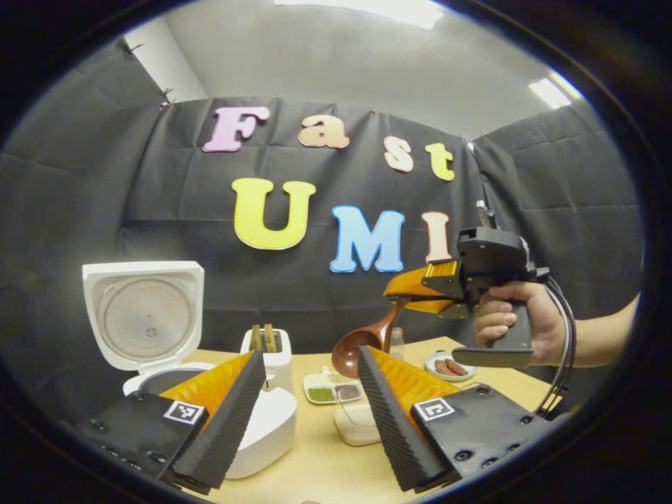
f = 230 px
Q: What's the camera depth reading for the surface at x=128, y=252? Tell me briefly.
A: Maybe 664 mm.
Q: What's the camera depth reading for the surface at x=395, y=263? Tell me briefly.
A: Maybe 1035 mm.
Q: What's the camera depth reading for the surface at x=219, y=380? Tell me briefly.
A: Maybe 89 mm.
